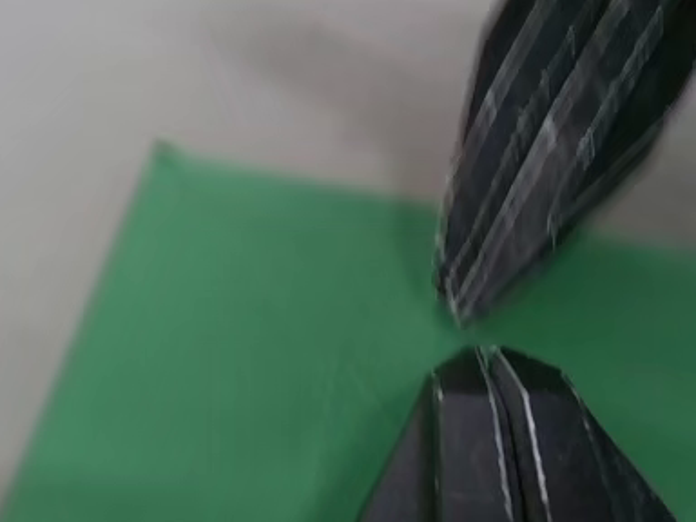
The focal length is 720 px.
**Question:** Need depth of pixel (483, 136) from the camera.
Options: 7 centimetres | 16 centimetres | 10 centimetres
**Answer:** 10 centimetres

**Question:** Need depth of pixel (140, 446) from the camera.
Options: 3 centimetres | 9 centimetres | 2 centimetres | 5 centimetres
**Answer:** 9 centimetres

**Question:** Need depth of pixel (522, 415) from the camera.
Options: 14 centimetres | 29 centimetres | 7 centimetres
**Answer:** 7 centimetres

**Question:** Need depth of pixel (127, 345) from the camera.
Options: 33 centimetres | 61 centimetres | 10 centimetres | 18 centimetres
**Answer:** 10 centimetres

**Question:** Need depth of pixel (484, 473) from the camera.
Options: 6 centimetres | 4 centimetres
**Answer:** 6 centimetres

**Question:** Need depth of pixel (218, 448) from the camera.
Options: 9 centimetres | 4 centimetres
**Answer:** 9 centimetres

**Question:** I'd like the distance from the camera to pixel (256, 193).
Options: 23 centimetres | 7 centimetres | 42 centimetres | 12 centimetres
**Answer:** 12 centimetres

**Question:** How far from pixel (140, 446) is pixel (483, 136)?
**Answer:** 6 centimetres.

